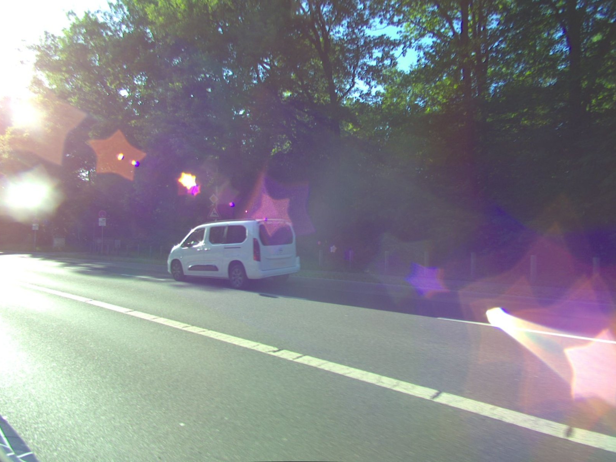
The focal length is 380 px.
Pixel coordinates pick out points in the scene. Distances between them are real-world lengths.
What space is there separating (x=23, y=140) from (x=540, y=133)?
121ft

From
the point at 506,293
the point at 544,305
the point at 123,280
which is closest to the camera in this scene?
the point at 544,305

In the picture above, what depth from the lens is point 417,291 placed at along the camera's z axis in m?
9.24

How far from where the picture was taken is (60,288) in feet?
35.9

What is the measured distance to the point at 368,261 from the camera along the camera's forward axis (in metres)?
17.9

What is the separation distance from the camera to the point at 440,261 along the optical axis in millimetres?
16072

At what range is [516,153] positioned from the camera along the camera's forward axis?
53.5 ft

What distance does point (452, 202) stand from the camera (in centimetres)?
1560

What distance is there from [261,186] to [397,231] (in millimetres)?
21122

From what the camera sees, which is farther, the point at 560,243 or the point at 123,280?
the point at 560,243

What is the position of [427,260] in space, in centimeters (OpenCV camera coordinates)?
(437, 104, 1416)

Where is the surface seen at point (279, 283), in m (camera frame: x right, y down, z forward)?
(-0.67, 1.21, 9.11)

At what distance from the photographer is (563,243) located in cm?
1361

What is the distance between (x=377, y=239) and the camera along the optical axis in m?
18.4

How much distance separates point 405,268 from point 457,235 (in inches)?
102

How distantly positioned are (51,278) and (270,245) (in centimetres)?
960

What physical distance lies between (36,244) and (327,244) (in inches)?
2024

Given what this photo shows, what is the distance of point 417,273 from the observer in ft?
49.5

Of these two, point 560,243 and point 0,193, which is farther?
point 0,193

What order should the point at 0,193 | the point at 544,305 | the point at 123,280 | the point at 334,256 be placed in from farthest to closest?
the point at 0,193 → the point at 123,280 → the point at 334,256 → the point at 544,305

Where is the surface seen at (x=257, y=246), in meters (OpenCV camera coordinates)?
(-1.25, 0.37, 9.54)

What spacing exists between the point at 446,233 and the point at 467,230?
799 mm

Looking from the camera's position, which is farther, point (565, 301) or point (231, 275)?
point (231, 275)
